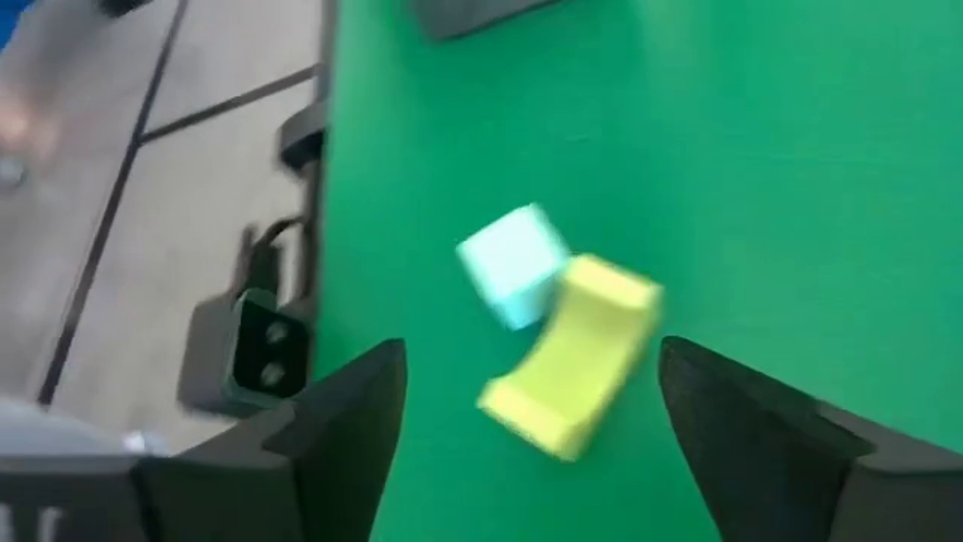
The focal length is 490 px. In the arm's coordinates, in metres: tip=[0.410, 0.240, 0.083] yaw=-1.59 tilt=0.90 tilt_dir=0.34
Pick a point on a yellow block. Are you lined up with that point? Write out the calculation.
Yellow block: pixel (549, 399)
Going straight down, the gripper lands at: (592, 407)
Gap right in the image ≈ -0.012 m
Gap up in the image ≈ 0.002 m
Image right, in the arm's axes = (cos(yaw), sin(yaw)) = (cos(-1.59), sin(-1.59)) = (-0.019, -1.000)
Image up, in the arm's axes = (-sin(yaw), cos(yaw)) = (1.000, -0.019)
Move = gap right × image right + gap up × image up = -0.012 × (-0.019, -1.000) + 0.002 × (1.000, -0.019) = (0.002, 0.012) m
Goal = tip + move = (0.410, 0.240) + (0.002, 0.012) = (0.412, 0.252) m
Length of the move = √(0.002² + 0.012²) = 0.012 m
Lined up (within 0.02 m)? 0.012 < 0.02, so yes
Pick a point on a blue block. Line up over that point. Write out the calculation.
Blue block: pixel (513, 255)
Going straight down, the gripper lands at: (592, 407)
Gap right in the image ≈ -0.019 m
Gap up in the image ≈ 0.051 m
Image right, in the arm's axes = (cos(yaw), sin(yaw)) = (cos(-1.59), sin(-1.59)) = (-0.019, -1.000)
Image up, in the arm's axes = (-sin(yaw), cos(yaw)) = (1.000, -0.019)
Move = gap right × image right + gap up × image up = -0.019 × (-0.019, -1.000) + 0.051 × (1.000, -0.019) = (0.051, 0.018) m
Goal = tip + move = (0.410, 0.240) + (0.051, 0.018) = (0.461, 0.258) m
Length of the move = √(0.051² + 0.018²) = 0.054 m
Lined up before the move (within 0.02 m)? 0.054 ≥ 0.02, so no
